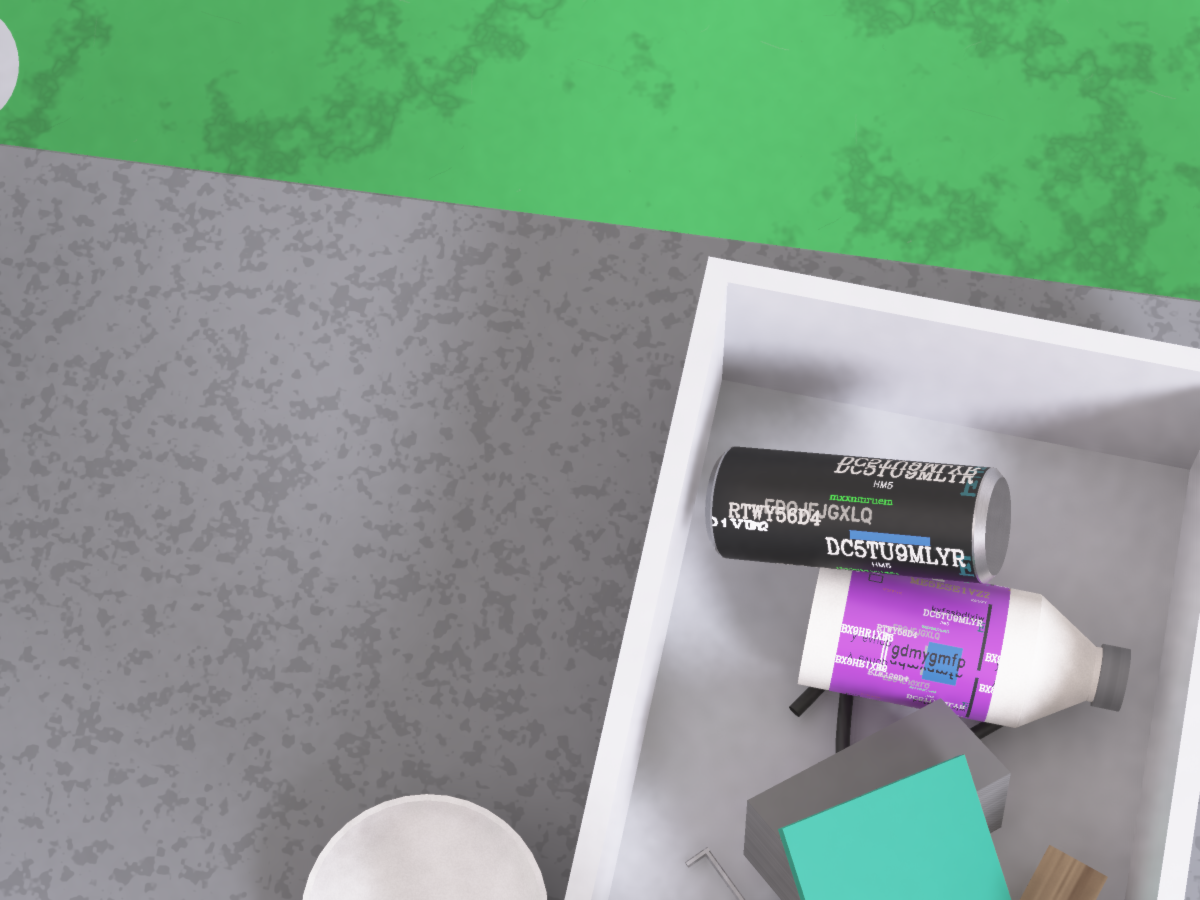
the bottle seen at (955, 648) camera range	132 centimetres
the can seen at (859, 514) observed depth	130 centimetres
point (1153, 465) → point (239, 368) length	46 centimetres
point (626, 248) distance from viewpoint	147 centimetres
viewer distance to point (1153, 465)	142 centimetres
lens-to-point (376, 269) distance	147 centimetres
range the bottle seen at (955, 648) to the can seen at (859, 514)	8 centimetres
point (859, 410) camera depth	144 centimetres
